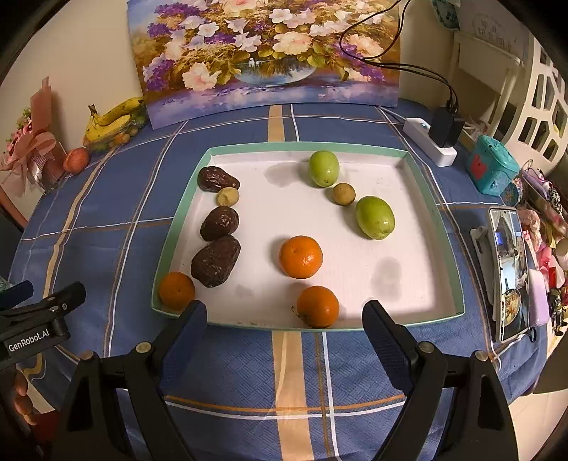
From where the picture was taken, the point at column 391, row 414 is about 12.7cm away.
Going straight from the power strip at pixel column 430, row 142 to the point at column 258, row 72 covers 35.6cm.
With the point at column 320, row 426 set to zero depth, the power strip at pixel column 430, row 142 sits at 15.0cm.
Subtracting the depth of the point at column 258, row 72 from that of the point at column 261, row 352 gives -17.3cm.
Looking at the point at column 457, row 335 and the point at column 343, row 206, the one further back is the point at column 343, row 206.
